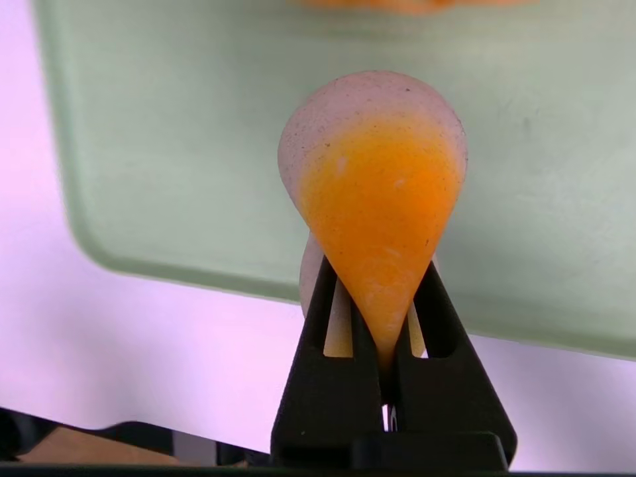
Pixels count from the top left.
greater camera distance (the spot at pixel (69, 196), the spot at pixel (615, 393)) - the spot at pixel (69, 196)
3D distance between the spot at pixel (486, 309) and the spot at pixel (615, 393) - 9.0 centimeters
range to the spot at pixel (259, 243) - 27.0 centimeters
